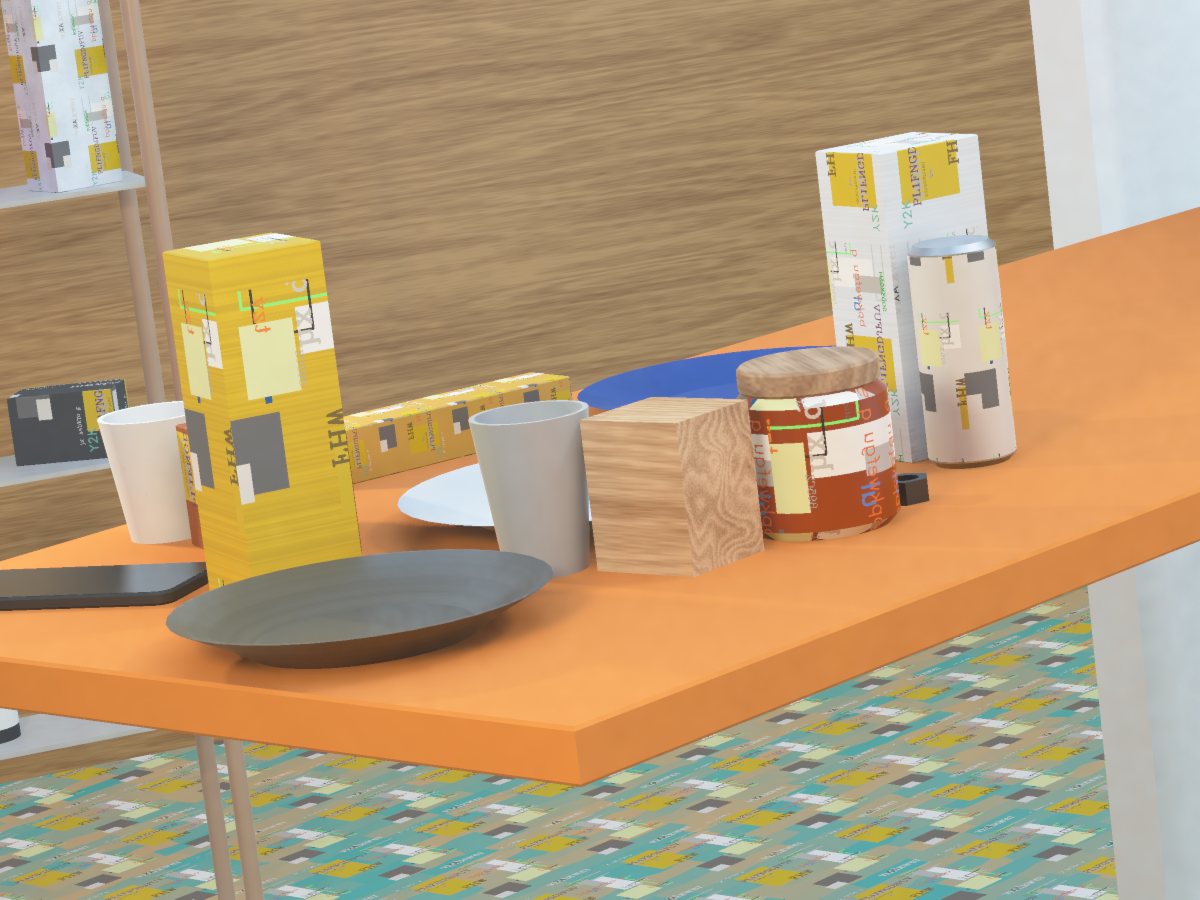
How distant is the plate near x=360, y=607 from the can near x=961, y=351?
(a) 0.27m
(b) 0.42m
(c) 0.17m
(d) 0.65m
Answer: (b) 0.42m
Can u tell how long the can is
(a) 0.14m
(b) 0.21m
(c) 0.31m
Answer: (a) 0.14m
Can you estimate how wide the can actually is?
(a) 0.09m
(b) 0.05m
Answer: (b) 0.05m
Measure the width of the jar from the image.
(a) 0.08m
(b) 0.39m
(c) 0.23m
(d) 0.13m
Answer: (a) 0.08m
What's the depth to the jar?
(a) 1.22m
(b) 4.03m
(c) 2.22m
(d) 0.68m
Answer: (c) 2.22m
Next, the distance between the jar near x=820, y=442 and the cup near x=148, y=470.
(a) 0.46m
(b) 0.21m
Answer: (a) 0.46m
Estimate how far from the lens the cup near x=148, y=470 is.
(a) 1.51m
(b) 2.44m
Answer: (b) 2.44m
